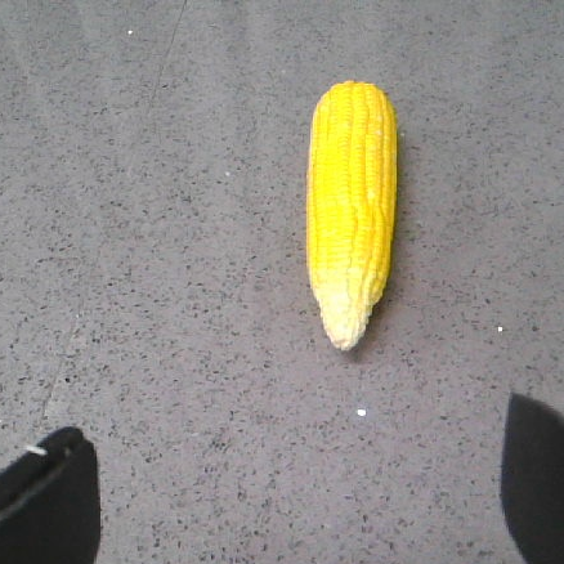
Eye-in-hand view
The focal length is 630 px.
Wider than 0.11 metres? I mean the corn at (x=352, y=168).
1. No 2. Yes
1
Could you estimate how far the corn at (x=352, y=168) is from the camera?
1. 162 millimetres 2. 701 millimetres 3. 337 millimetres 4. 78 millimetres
3
